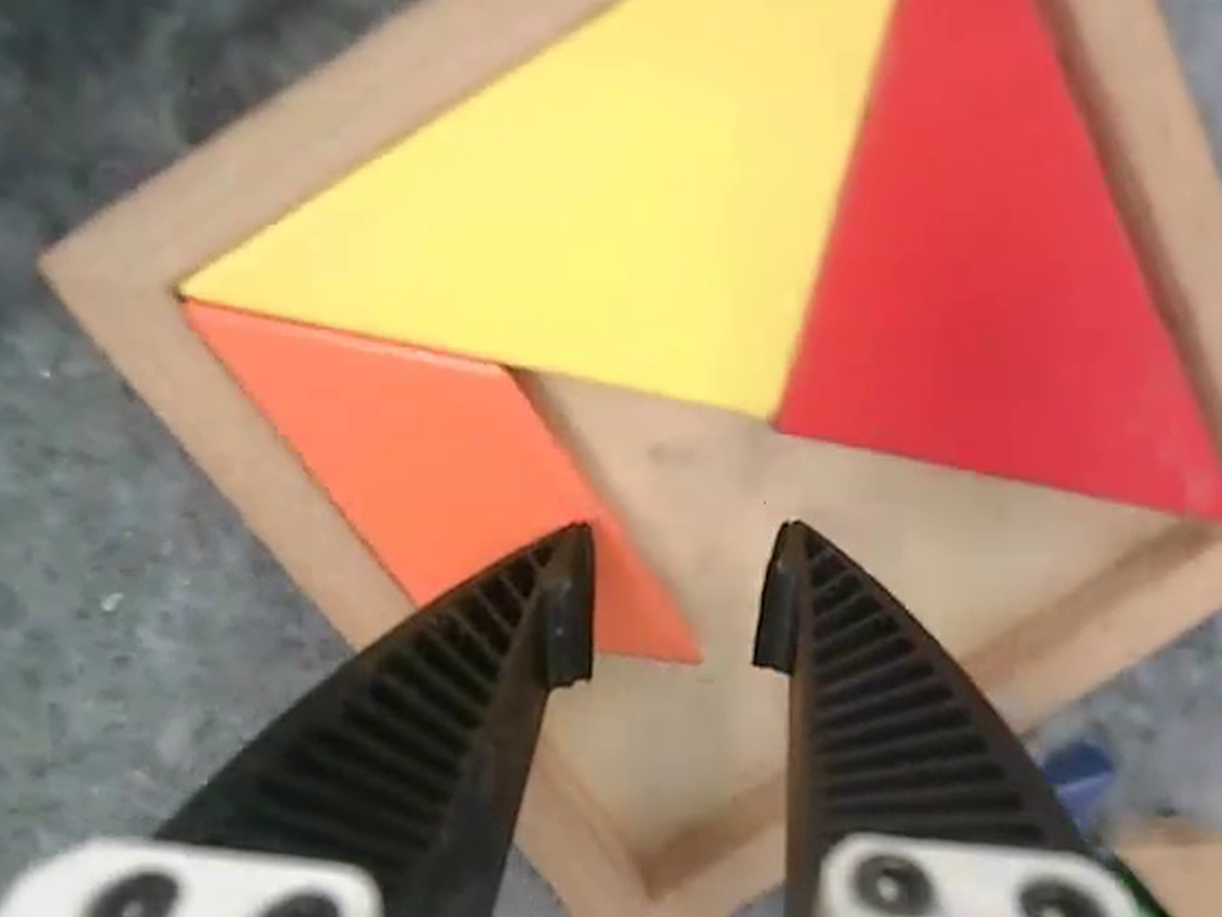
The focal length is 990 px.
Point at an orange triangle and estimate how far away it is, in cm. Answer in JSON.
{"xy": [433, 453], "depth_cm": 11.6}
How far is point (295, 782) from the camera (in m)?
0.084
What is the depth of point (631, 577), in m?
0.125
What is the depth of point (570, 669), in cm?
11.4
